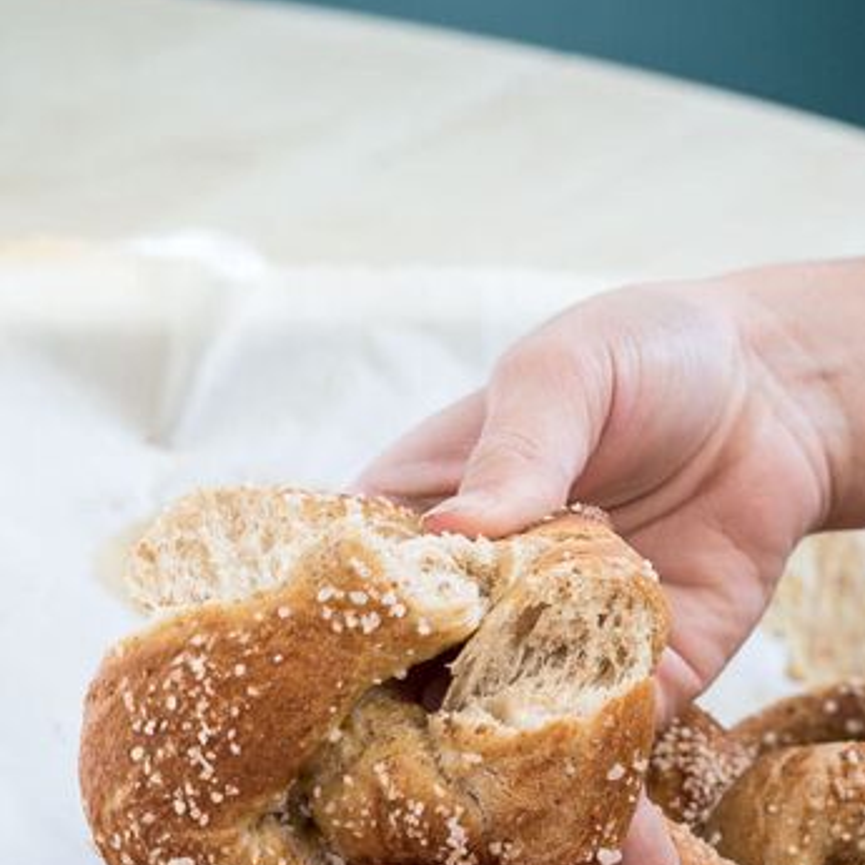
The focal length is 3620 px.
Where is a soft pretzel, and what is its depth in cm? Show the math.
Location: (347, 725)
Edge pixels: (81, 781), (658, 650)
Apparent size = √((658 − 81)² + (781 − 650)²) = 592 px
Physical size ≈ 13.0 cm
Distance from the camera = focal length × physical size ÷ apparent size = 3620 × 13.0 ÷ 592 = 79.5 cm
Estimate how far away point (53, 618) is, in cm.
104.2
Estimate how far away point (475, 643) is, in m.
0.79
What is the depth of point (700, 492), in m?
0.99
